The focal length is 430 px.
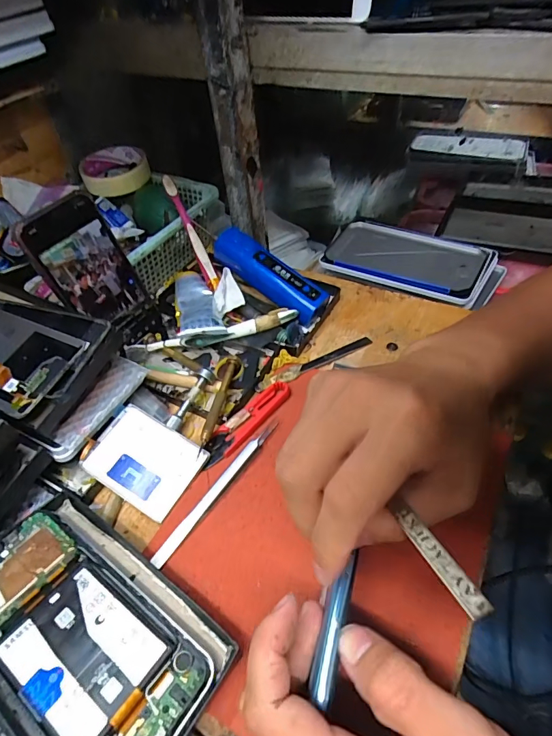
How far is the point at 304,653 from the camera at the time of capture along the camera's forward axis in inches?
7.78

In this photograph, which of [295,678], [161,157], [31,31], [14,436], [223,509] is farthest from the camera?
[161,157]

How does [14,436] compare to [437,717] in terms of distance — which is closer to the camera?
[437,717]

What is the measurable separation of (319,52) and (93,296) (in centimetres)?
27.8

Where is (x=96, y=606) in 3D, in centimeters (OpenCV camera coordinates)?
(-11.1, 14.8, 26.4)

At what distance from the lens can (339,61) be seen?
33.9cm

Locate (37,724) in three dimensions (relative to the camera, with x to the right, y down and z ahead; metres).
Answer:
(-0.117, 0.175, 0.209)

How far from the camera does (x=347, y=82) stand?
349 mm

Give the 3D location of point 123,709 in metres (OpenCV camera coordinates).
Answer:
(-0.076, 0.171, 0.213)

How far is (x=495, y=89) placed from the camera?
305mm

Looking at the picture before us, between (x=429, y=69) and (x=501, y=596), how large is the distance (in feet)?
1.544

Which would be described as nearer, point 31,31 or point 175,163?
point 31,31

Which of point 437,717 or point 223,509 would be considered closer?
point 437,717

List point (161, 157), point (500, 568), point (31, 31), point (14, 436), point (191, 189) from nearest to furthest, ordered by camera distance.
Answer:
point (14, 436) < point (31, 31) < point (500, 568) < point (191, 189) < point (161, 157)

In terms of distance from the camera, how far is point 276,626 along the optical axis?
0.180 meters

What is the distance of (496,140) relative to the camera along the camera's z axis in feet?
2.259

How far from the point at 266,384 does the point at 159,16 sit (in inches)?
14.54

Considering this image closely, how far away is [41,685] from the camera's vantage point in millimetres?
219

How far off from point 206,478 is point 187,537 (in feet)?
0.155

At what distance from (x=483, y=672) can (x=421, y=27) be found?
1.825ft

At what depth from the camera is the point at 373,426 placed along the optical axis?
0.604ft

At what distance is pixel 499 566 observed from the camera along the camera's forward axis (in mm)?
433

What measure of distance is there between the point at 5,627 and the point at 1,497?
9.0 cm
